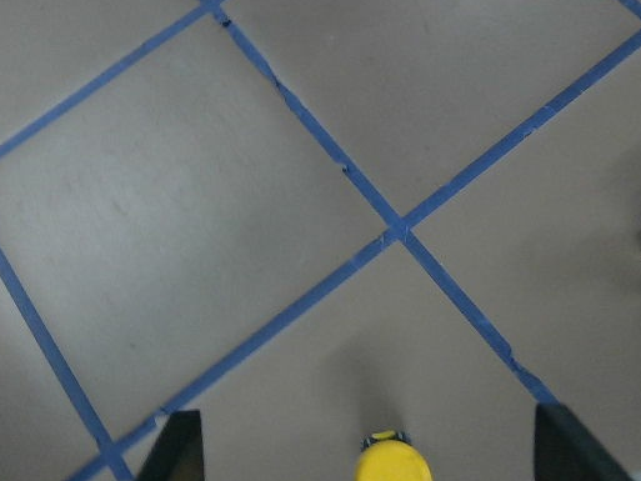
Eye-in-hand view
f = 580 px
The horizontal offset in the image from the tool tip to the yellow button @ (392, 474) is 2cm to the right.
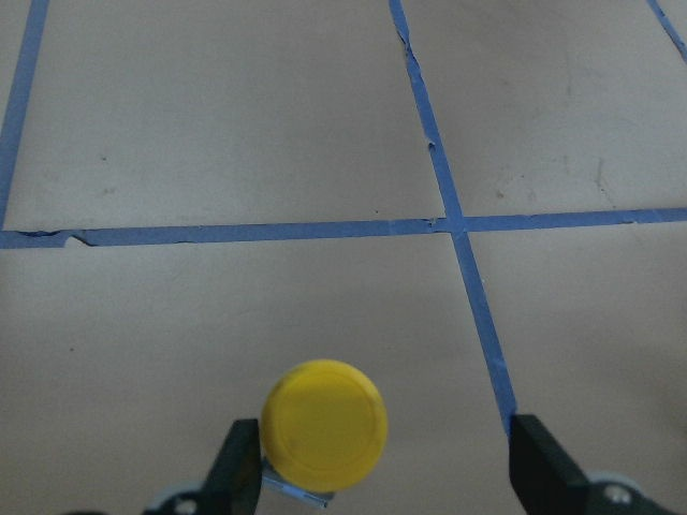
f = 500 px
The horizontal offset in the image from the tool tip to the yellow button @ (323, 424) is 2cm to the left.
